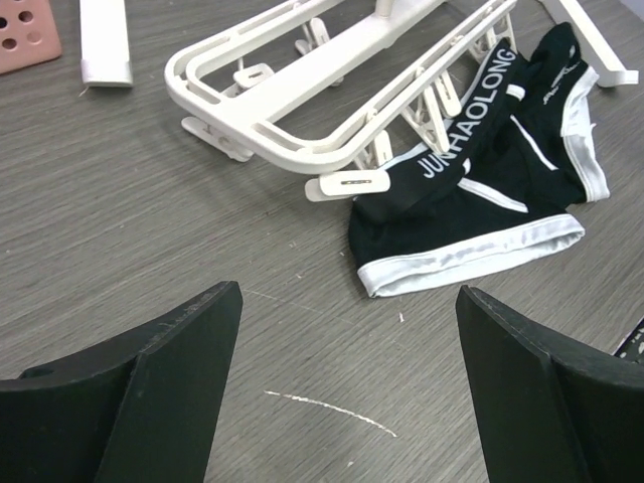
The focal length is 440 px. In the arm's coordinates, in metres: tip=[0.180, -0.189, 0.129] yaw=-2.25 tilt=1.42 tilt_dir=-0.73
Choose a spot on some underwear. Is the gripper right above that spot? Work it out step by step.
Underwear: pixel (482, 228)
Spot straight below the gripper: (290, 378)
Offset right in the image ~ 0.136 m
Offset up in the image ~ 0.117 m
Image right, in the arm's axes = (cos(yaw), sin(yaw)) = (cos(-2.25), sin(-2.25)) = (-0.628, -0.778)
Image up, in the arm's axes = (-sin(yaw), cos(yaw)) = (0.778, -0.628)
Move = offset right * image right + offset up * image up = 0.136 * (-0.628, -0.778) + 0.117 * (0.778, -0.628) = (0.006, -0.179) m
Target = tip + move = (0.180, -0.189) + (0.006, -0.179) = (0.186, -0.368) m
Distance to move = sqrt(0.006**2 + (-0.179)**2) = 0.179 m
Lined up (within 0.02 m)? 0.179 >= 0.02, so no
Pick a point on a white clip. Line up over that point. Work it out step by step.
White clip: pixel (316, 32)
Spot straight below the gripper: (290, 378)
Offset right in the image ~ -0.004 m
Offset up in the image ~ 0.268 m
Image right, in the arm's axes = (cos(yaw), sin(yaw)) = (cos(-2.25), sin(-2.25)) = (-0.628, -0.778)
Image up, in the arm's axes = (-sin(yaw), cos(yaw)) = (0.778, -0.628)
Move = offset right * image right + offset up * image up = -0.004 * (-0.628, -0.778) + 0.268 * (0.778, -0.628) = (0.211, -0.165) m
Target = tip + move = (0.180, -0.189) + (0.211, -0.165) = (0.391, -0.354) m
Distance to move = sqrt(0.211**2 + (-0.165)**2) = 0.268 m
Lined up before the move (within 0.02 m)? 0.268 >= 0.02, so no
